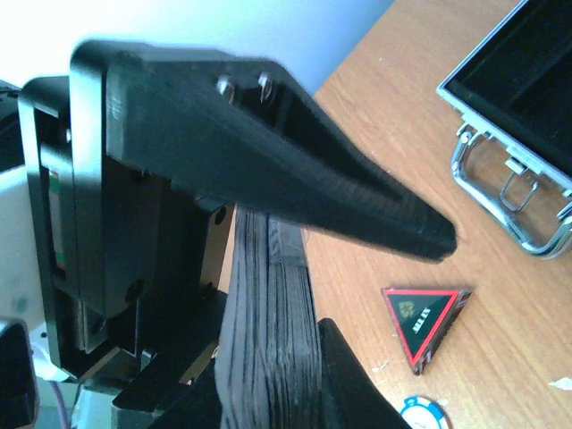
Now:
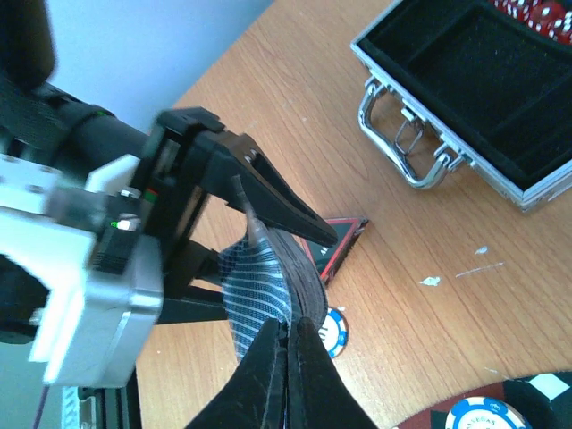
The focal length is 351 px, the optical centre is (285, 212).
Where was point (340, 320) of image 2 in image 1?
[442, 418]
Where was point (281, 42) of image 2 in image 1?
[360, 91]
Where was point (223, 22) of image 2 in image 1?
[304, 77]
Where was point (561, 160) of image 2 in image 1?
out of view
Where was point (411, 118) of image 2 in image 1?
[520, 171]
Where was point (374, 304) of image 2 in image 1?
[486, 403]
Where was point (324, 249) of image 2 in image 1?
[418, 326]
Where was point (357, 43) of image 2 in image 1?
[445, 86]
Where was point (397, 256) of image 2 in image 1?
[513, 342]
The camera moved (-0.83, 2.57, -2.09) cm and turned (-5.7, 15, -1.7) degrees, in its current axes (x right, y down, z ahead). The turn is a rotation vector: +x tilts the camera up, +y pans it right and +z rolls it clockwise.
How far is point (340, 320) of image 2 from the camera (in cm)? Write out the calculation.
Match in image 1: (442, 418)
Lens distortion: small
With the camera's turn undone = (442, 418) rotated by (5.7, -15, 1.7) degrees = (332, 364)
Shift in y = 364 - 320 = 44 px
Pixels from centre = 364 - 212 = 152 px
Depth = (focal length * move down - pixels from centre * move ahead) / shift = (351 * 2.57 - 152 * (-2.09)) / 44 = (902.07 - (-317.68)) / 44 = 1219.75 / 44 = 27.7 cm
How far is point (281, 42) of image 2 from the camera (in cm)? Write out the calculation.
Match in image 1: (360, 91)
Lens distortion: small
With the camera's turn undone = (360, 91) rotated by (5.7, -15, 1.7) degrees = (272, 55)
Shift in y = 55 - 42 = 13 px
Pixels from centre = 55 - 212 = -157 px
Depth = (focal length * move down - pixels from centre * move ahead) / shift = (351 * 2.57 - (-157) * (-2.09)) / 13 = (902.07 - 328.13) / 13 = 573.94 / 13 = 44.1 cm
